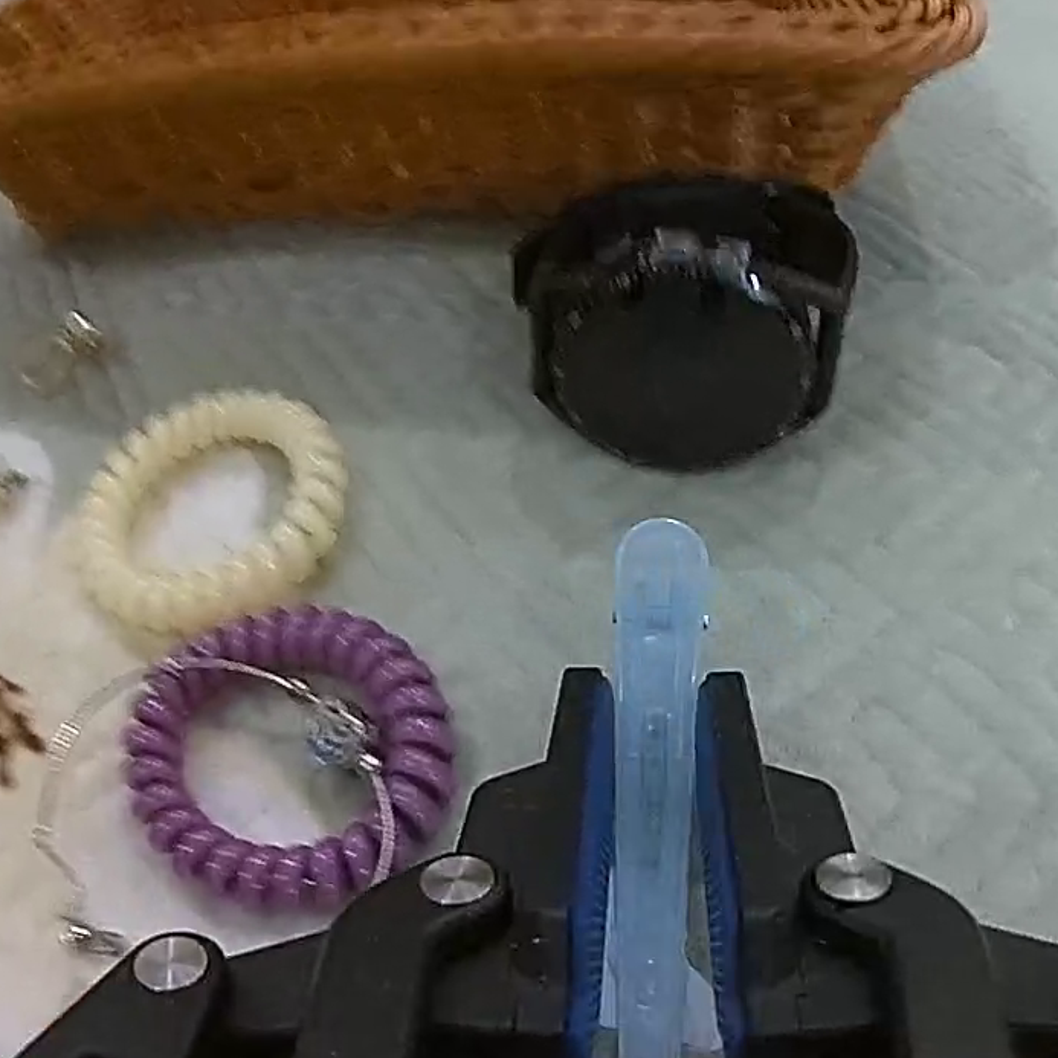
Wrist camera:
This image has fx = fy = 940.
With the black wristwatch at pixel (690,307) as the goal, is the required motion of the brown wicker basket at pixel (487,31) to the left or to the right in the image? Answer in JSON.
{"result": "right"}
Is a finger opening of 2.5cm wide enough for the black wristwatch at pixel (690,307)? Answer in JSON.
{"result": false}
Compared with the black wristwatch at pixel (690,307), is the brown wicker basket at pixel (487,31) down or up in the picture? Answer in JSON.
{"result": "up"}
